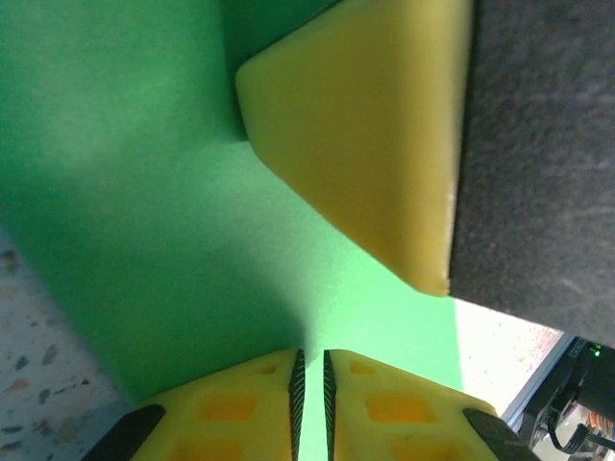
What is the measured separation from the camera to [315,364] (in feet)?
0.324

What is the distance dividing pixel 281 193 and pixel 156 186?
0.95 inches

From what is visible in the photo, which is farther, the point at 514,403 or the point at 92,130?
the point at 514,403

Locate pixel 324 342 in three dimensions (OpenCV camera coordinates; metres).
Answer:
(0.004, 0.029, 0.097)

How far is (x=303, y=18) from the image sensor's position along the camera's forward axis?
0.066 meters

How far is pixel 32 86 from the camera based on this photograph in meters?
0.044

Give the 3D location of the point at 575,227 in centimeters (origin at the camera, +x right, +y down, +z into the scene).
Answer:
(2.5, 0.0, 3.5)

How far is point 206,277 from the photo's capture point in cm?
6.8

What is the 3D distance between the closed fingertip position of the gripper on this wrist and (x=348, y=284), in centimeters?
2.2

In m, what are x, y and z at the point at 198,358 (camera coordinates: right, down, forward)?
(-0.021, 0.025, 0.073)

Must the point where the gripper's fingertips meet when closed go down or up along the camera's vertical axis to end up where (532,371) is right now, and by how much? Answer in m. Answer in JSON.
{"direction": "down", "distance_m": 0.073}

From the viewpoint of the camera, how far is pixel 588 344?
1.139ft

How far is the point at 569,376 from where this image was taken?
1.098ft

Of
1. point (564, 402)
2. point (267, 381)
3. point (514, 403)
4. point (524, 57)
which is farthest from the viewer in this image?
point (564, 402)

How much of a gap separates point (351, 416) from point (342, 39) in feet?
0.180

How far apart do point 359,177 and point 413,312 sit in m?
0.091

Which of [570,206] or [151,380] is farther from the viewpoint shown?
[151,380]

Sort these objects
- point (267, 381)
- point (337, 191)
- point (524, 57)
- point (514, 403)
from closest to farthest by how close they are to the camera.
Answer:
point (524, 57) < point (337, 191) < point (267, 381) < point (514, 403)

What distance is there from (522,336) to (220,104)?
239 millimetres

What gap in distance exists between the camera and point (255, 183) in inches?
2.71

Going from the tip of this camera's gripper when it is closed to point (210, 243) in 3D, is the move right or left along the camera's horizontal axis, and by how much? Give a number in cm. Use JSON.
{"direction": "left", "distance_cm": 1.8}

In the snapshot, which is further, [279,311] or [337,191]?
[279,311]

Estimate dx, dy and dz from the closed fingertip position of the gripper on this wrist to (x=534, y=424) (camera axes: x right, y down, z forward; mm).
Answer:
(192, 131, 221)

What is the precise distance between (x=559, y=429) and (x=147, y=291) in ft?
1.373

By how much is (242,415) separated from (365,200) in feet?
0.150

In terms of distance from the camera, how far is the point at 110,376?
0.205 feet

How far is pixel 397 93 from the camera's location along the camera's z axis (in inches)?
1.31
